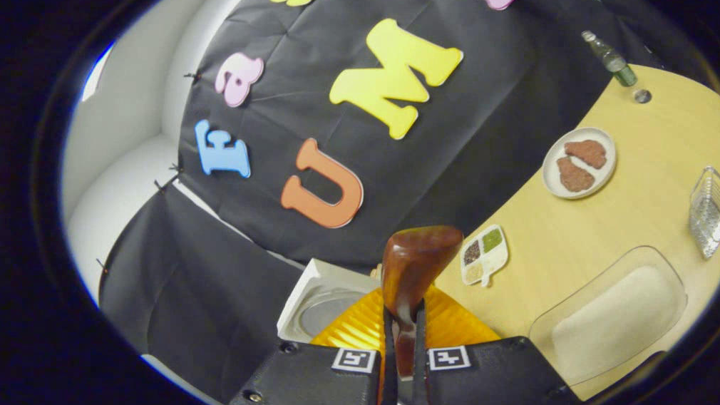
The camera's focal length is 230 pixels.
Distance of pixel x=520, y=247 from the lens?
About 16.7 in.
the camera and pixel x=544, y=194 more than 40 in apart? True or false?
False.
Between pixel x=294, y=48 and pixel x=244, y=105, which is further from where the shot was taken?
Pixel x=244, y=105.
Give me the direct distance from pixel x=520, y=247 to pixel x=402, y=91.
About 22.1 in.
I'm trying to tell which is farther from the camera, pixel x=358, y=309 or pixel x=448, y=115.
Pixel x=448, y=115.
